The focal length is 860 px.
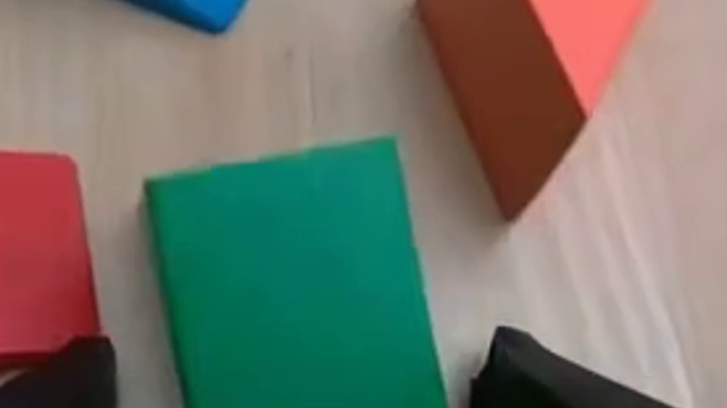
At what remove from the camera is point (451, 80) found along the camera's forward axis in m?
0.125

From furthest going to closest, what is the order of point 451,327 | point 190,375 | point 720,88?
point 720,88, point 451,327, point 190,375

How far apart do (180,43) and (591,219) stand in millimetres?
62

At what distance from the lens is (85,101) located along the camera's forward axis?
0.378 feet

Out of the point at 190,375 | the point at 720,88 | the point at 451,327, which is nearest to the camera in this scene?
the point at 190,375

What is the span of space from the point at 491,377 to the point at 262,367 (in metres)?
0.030

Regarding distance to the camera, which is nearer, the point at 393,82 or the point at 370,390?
the point at 370,390

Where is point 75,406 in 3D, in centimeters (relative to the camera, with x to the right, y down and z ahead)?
(-2.8, 2.0, 8.0)

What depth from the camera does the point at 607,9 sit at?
0.342 ft

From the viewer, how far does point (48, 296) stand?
0.096m

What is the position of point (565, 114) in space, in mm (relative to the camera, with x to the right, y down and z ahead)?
(22, -10, 101)

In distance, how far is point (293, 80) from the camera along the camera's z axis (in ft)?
0.402

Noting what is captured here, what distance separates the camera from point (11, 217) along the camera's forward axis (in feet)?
0.317

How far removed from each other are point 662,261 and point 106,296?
0.240 feet

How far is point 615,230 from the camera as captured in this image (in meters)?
0.121

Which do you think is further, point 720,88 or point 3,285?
point 720,88

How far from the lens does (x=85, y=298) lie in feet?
0.320

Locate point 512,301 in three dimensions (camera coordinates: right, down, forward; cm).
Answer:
(1.8, 1.3, 11.4)

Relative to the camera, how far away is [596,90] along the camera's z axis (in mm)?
99

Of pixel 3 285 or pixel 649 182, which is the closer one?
pixel 3 285

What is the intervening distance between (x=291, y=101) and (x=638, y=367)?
0.057 m
